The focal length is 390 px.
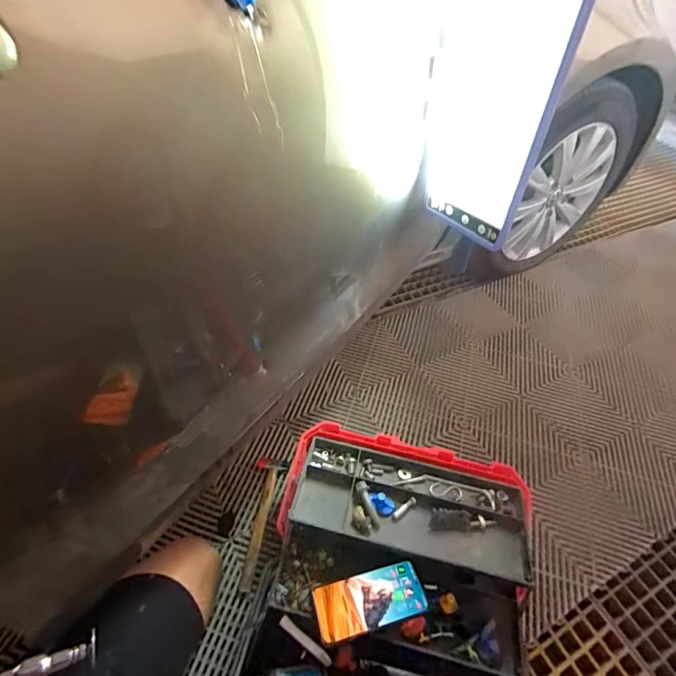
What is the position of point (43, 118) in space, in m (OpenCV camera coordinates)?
(-0.339, -0.253, 0.451)

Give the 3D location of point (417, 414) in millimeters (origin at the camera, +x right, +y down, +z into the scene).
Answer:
(200, 194, 994)

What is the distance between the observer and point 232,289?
0.69 metres

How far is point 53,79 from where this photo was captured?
417mm

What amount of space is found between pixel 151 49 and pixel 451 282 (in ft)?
3.88

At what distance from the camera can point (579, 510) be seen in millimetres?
841

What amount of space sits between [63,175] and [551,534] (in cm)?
105.5

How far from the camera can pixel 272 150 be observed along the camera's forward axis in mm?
559

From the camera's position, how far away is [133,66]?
1.376ft

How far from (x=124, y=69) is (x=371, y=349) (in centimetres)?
84.4

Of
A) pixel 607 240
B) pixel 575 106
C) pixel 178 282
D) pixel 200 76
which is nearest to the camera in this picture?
pixel 200 76

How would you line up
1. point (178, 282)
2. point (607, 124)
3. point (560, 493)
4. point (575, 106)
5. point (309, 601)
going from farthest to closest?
point (607, 124) → point (575, 106) → point (560, 493) → point (178, 282) → point (309, 601)

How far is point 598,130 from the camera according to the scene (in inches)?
44.02

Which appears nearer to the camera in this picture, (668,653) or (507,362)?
(668,653)

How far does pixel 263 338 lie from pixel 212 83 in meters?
0.31

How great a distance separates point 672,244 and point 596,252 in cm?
28.6

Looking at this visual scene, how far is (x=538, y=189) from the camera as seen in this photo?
1156 mm

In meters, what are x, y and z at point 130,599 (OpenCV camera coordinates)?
(-0.288, 0.362, 0.543)

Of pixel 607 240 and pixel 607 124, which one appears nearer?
pixel 607 124

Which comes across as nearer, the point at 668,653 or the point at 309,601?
the point at 309,601

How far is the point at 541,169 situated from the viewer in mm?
1123

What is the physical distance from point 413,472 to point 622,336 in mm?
940

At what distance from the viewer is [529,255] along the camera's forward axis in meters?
1.39
